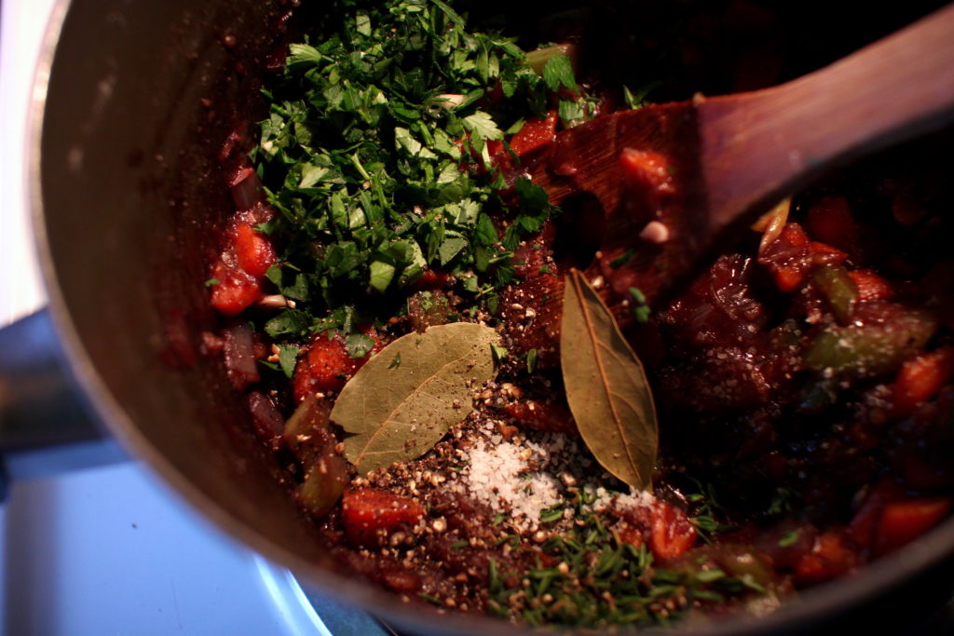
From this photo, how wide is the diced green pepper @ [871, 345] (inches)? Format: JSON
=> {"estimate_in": 0.5}
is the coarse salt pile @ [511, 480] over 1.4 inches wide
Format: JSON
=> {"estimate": false}
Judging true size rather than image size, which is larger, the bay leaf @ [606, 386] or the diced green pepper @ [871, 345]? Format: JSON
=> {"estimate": "bay leaf"}
